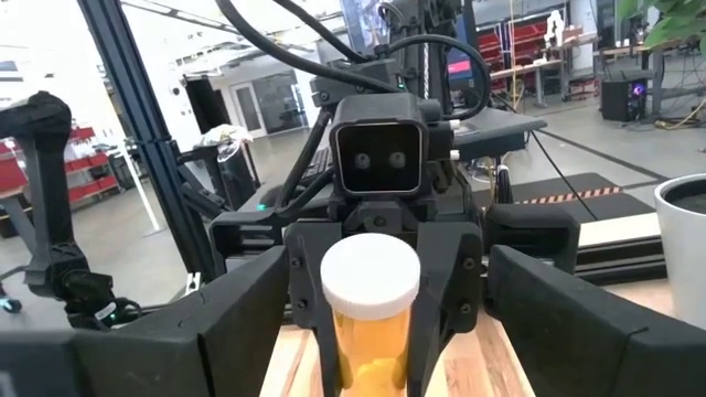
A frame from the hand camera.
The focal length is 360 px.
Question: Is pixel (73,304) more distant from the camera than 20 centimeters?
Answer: yes

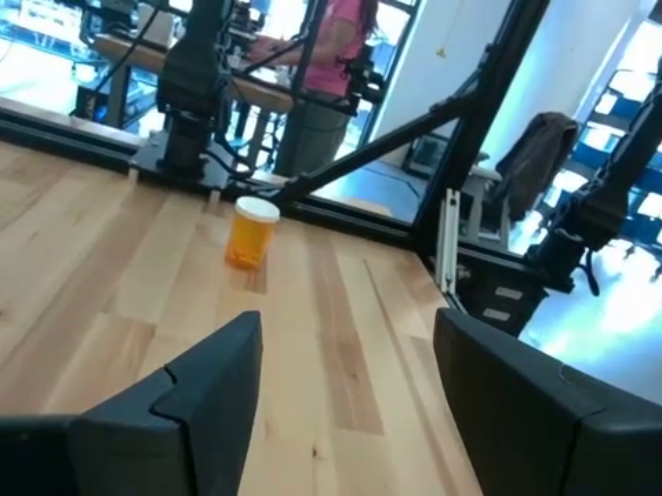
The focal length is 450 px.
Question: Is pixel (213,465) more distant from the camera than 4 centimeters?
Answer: yes

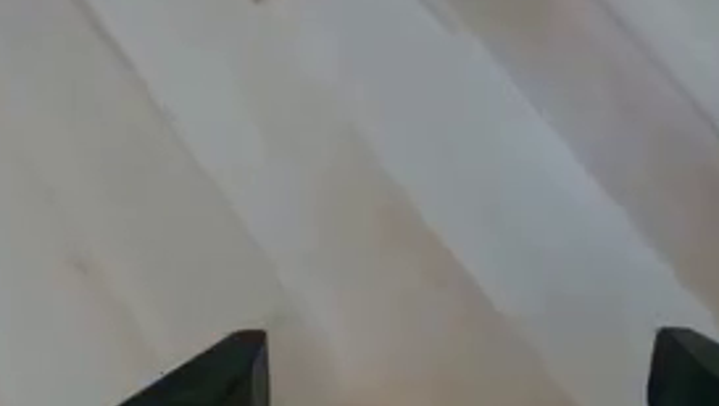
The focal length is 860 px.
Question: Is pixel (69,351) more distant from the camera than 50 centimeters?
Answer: no

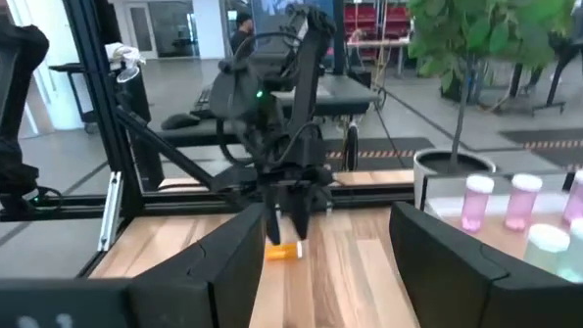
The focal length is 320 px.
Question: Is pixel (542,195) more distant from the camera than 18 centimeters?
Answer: yes

